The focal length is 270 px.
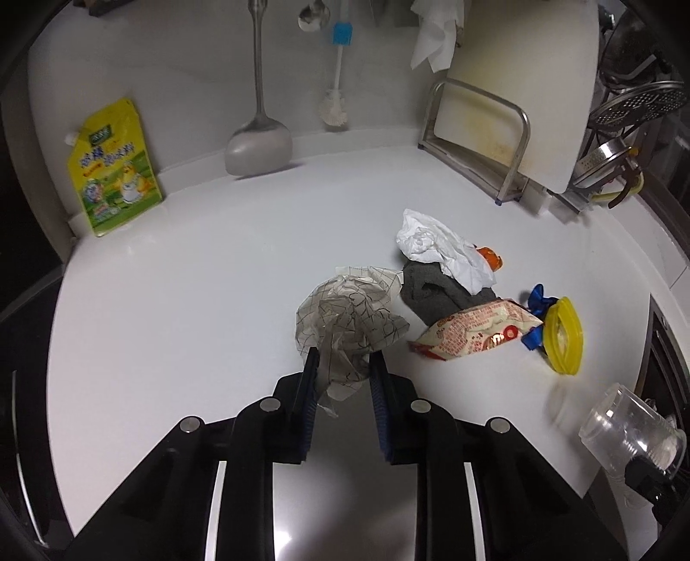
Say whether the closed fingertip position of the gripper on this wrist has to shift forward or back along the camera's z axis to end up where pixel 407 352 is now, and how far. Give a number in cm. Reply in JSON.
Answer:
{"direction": "forward", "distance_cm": 6.9}

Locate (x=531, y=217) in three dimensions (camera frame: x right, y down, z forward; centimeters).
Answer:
(32.2, -12.4, 36.2)

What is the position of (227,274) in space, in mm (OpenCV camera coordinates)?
(-112, -13, 234)

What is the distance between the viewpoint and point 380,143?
442 mm

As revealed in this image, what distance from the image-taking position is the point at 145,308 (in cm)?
20.0

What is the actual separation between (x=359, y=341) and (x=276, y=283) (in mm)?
144

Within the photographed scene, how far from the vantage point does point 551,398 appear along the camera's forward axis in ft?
0.568

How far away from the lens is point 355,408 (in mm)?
170

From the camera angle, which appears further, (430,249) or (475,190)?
(475,190)

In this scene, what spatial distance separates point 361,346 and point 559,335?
0.653ft

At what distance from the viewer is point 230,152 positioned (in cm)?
28.4

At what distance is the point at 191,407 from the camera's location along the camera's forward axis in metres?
0.155

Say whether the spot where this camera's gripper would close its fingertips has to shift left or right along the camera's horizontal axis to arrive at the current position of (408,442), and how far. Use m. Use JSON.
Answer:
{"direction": "right", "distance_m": 0.019}

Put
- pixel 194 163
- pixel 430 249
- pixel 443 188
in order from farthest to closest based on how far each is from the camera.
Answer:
pixel 443 188, pixel 194 163, pixel 430 249

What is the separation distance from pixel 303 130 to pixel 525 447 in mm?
446

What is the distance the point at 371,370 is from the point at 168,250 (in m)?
0.266

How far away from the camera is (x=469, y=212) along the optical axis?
0.336 metres

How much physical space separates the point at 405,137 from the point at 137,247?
495 mm

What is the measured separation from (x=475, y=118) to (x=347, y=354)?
0.449m

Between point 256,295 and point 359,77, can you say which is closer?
point 256,295

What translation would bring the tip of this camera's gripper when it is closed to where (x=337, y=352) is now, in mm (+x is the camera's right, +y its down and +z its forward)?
(-3, -9, -25)

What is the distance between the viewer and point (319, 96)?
32.9 cm

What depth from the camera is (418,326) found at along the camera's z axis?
214 mm

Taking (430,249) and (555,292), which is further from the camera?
(555,292)

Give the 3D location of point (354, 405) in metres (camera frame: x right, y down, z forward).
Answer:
(0.007, 0.081, 0.171)

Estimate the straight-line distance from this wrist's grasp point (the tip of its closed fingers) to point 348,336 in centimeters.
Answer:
2.7

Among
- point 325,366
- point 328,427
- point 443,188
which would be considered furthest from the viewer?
point 443,188
